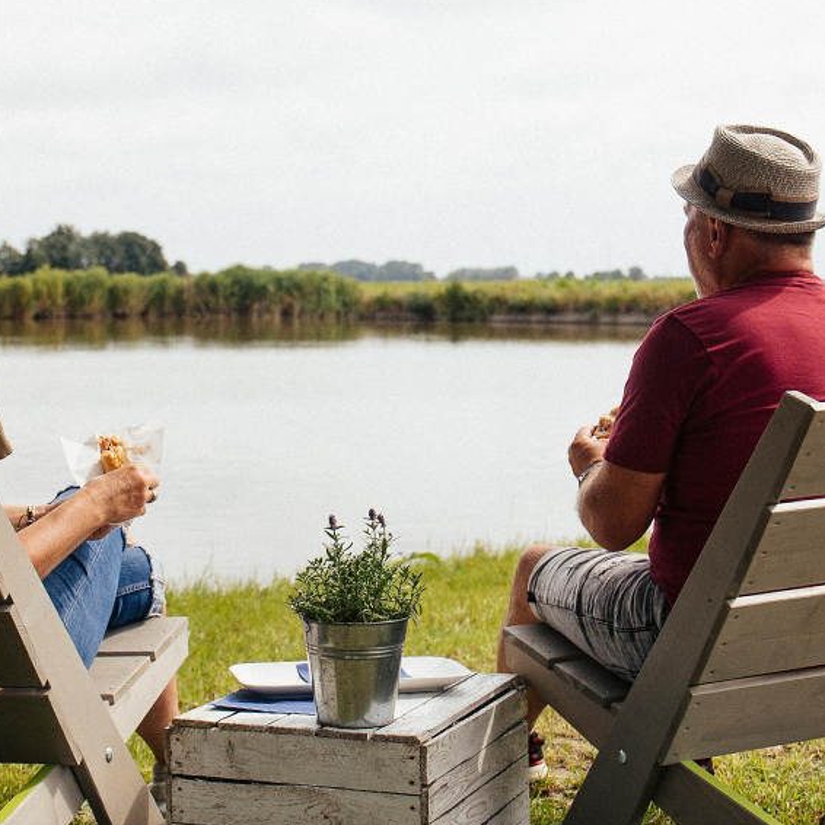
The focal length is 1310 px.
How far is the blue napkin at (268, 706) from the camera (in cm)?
312.5
